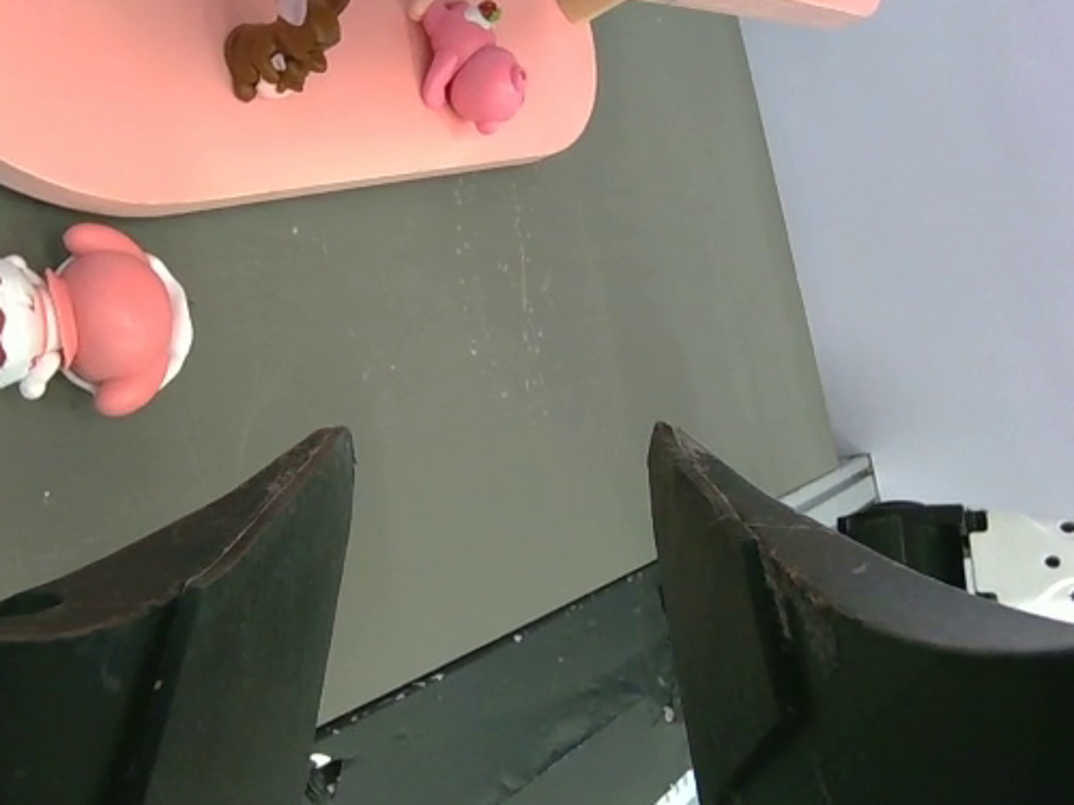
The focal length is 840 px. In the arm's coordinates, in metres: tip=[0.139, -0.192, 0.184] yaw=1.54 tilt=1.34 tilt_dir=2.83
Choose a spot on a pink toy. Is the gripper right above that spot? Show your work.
Pink toy: pixel (106, 320)
Where the gripper would land: (76, 525)
Gap right in the image ≈ -0.014 m, after correcting for the viewing angle (in raw pixels, the point is right of the landing spot)
Gap up in the image ≈ 0.056 m
Image right, in the arm's axes = (cos(yaw), sin(yaw)) = (cos(1.54), sin(1.54)) = (0.031, 1.000)
Image up, in the arm's axes = (-sin(yaw), cos(yaw)) = (-1.000, 0.031)
Move = gap right × image right + gap up × image up = -0.014 × (0.031, 1.000) + 0.056 × (-1.000, 0.031) = (-0.056, -0.012) m
New position = tip + move = (0.139, -0.192) + (-0.056, -0.012) = (0.083, -0.204) m
Distance to move = √((-0.056)² + (-0.012)²) = 0.057 m
Lined up (within 0.02 m)? 0.057 ≥ 0.02, so no
